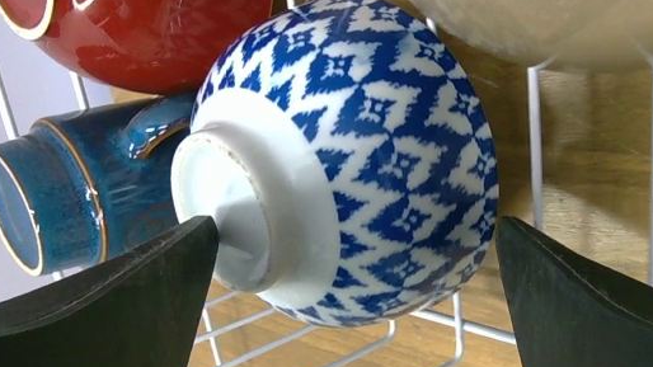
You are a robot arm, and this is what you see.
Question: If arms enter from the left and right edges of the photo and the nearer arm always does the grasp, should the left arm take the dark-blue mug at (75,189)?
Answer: Yes.

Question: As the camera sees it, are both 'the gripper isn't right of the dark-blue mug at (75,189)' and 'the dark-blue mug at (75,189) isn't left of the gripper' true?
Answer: No.

